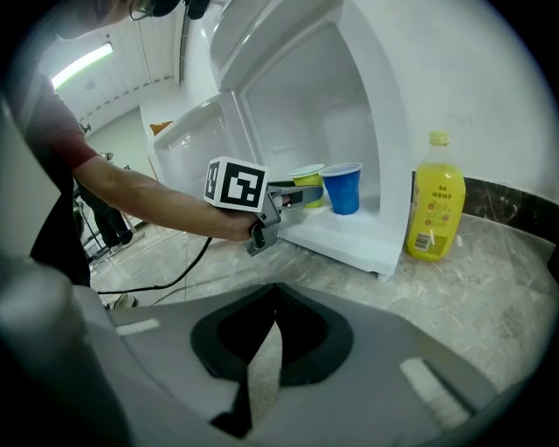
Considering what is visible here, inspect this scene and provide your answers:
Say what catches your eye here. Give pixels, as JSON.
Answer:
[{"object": "small white fridge", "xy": [375, 131]}, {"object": "yellow bottle", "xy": [435, 196]}]

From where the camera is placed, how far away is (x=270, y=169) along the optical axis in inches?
12.16

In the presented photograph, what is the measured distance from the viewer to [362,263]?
18.0cm

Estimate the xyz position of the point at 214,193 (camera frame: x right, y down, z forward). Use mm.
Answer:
(-81, -35, 161)

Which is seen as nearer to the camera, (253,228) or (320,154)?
(253,228)

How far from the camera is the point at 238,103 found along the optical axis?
242 millimetres

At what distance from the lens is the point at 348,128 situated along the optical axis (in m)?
0.25

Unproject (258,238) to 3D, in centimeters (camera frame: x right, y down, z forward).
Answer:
(-3.4, 3.4, 23.6)

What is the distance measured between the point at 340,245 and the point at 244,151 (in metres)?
0.29

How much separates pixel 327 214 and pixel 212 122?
0.37 meters

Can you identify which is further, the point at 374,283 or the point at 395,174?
the point at 374,283

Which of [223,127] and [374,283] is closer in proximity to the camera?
[374,283]

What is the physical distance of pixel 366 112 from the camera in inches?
7.94

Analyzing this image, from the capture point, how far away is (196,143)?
315 millimetres

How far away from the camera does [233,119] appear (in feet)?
0.84

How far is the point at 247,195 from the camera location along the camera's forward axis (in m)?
0.17

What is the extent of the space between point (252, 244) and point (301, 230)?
0.367 feet
